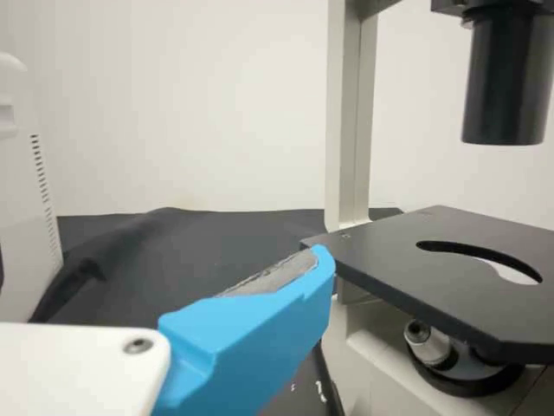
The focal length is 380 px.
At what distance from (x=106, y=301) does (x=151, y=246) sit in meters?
0.244

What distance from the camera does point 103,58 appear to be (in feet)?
3.443

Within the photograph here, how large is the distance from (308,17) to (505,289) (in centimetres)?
94.7

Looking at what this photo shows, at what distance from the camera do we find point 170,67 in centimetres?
104.4

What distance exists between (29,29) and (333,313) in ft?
3.803

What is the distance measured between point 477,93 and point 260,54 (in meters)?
0.875

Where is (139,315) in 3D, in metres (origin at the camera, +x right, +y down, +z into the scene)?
(-0.208, 0.163, 0.573)

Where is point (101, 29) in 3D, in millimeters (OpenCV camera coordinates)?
(-474, -480, 1029)

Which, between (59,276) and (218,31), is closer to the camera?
(59,276)

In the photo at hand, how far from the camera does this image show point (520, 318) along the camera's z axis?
190 millimetres

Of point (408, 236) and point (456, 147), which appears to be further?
point (456, 147)

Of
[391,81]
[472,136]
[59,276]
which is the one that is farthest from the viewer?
[391,81]

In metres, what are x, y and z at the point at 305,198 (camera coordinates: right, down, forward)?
(0.082, -0.024, 1.117)

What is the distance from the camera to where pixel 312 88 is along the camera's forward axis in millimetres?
1035

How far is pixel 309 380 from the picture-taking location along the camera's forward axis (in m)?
0.240

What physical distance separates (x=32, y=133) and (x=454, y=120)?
3.103 ft

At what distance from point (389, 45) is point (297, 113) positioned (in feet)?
0.940

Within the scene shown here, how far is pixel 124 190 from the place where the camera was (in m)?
1.144

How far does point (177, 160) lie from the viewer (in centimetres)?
110.9

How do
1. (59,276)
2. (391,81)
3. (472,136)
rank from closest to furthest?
(472,136) < (59,276) < (391,81)

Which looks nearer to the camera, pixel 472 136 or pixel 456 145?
pixel 472 136

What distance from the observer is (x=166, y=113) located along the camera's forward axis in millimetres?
1076

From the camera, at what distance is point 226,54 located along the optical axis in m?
1.025
